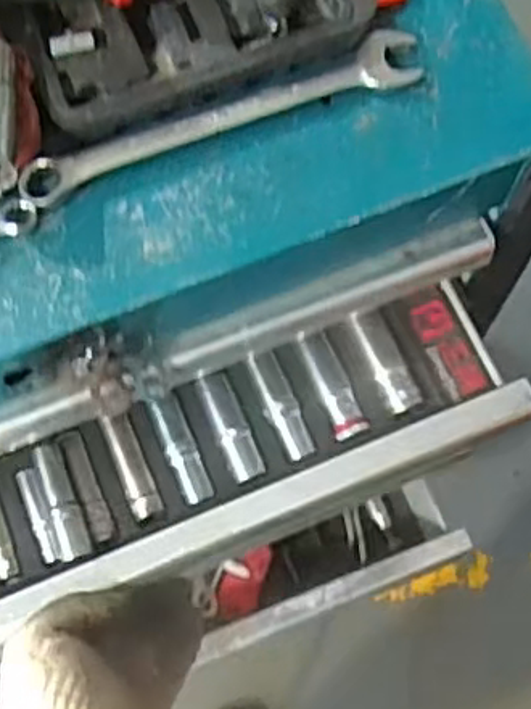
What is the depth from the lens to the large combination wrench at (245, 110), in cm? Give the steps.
Edge pixels: (18, 181), (411, 49)
Real span across the view ≈ 22.3 cm
Span in the image = √((411 - 18)² + (181 - 49)²) = 415 px
Focal length ≈ 940 px
Distance = focal length × real span / span in the image = 940 × 22.3 / 415 = 50.5 cm
